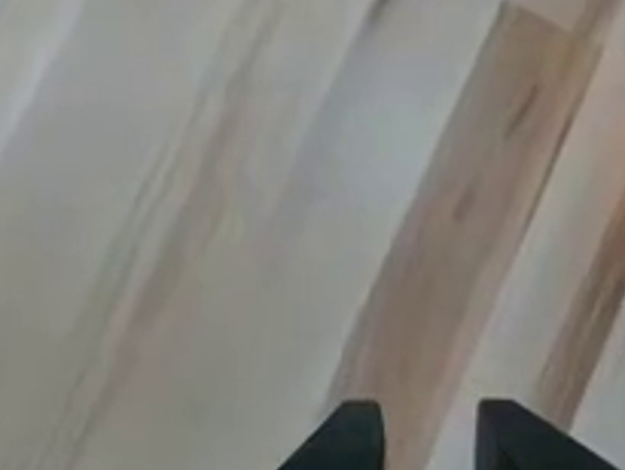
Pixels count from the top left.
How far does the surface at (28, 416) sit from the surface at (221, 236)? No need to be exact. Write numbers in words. nine centimetres
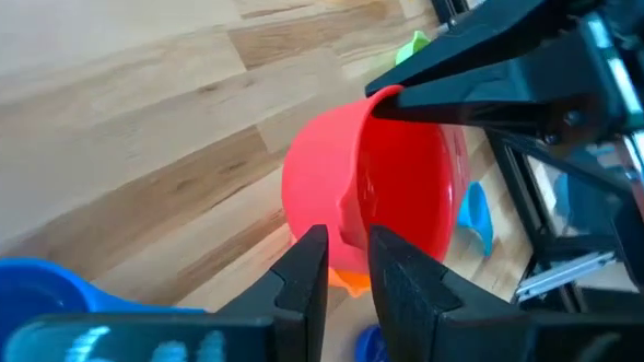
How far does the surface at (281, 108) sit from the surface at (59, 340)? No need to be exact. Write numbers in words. thirty-one centimetres
